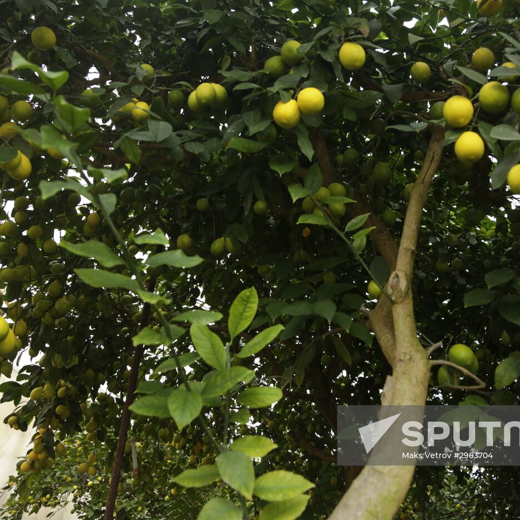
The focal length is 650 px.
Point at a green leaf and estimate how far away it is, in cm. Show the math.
Position in the image: (106, 280)
Opposite edges: (73, 271), (137, 286)
Apparent size = sqrt((137 - 73)^2 + (286 - 271)^2) = 66 px
True size: about 9.1 cm
Depth = focal length * true size / apparent size = 650 * 9.1 / 66 = 89.6 cm
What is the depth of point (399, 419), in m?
1.161
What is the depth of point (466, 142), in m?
1.223
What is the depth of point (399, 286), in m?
1.327
